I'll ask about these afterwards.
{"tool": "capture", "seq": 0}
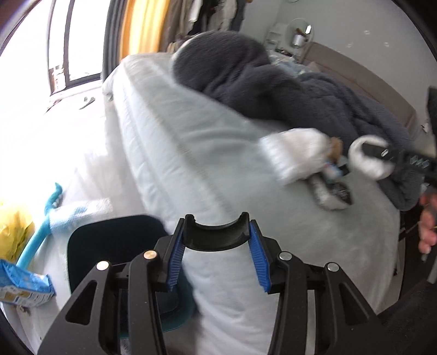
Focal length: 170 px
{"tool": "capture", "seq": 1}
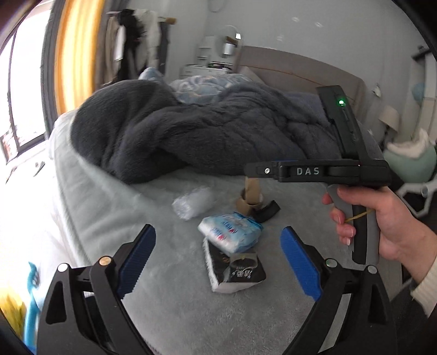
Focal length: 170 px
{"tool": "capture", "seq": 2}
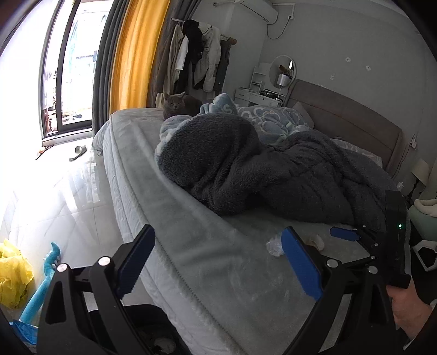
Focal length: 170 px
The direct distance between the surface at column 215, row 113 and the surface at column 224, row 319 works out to 37.2 centimetres.
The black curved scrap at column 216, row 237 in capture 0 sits 11.1 centimetres from the camera.
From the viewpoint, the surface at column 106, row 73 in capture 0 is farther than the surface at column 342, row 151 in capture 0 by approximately 78.2 centimetres.
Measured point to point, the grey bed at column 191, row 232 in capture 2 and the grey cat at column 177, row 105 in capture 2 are 67.1 centimetres apart.
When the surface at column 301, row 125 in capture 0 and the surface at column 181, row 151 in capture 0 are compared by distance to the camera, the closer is the surface at column 181, row 151 in capture 0.
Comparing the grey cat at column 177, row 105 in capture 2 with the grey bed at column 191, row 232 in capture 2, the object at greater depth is the grey cat.
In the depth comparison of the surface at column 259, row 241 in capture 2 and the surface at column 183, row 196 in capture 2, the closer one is the surface at column 259, row 241 in capture 2.
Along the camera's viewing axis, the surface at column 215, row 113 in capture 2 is 34.4 centimetres out.
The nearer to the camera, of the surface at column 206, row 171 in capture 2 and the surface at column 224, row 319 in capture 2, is the surface at column 224, row 319 in capture 2.
